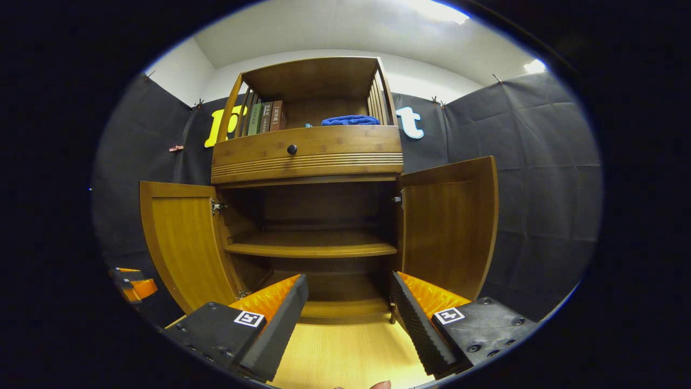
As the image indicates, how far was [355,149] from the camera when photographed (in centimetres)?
43.5

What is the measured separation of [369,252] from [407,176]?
26.7 centimetres

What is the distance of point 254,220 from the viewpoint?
2.323 feet

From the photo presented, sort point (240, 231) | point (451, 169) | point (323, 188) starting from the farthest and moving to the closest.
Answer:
point (323, 188) > point (240, 231) > point (451, 169)

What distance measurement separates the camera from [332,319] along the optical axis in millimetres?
535

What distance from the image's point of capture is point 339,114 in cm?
81.7

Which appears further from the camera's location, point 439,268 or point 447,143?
point 447,143

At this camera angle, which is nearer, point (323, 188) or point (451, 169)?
point (451, 169)

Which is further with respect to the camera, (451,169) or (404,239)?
(404,239)

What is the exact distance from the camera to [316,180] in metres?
0.440

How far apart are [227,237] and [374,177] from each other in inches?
20.82

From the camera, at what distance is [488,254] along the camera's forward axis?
0.536 ft

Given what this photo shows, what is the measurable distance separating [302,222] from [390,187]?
19.29 inches

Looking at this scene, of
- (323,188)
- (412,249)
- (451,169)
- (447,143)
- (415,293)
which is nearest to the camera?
(415,293)

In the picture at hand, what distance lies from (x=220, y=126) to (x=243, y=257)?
55.1 cm

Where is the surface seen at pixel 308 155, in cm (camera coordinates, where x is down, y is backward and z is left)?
(-12.7, -42.8, 9.9)

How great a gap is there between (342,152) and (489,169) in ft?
1.131

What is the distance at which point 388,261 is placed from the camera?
57.6 centimetres

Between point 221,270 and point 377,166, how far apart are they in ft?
1.973

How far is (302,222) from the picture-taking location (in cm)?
82.9

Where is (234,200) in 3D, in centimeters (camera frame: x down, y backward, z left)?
(0.9, -55.5, 42.3)

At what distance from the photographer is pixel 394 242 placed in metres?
0.522

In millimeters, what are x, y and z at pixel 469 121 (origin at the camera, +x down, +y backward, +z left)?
(-629, -899, -887)
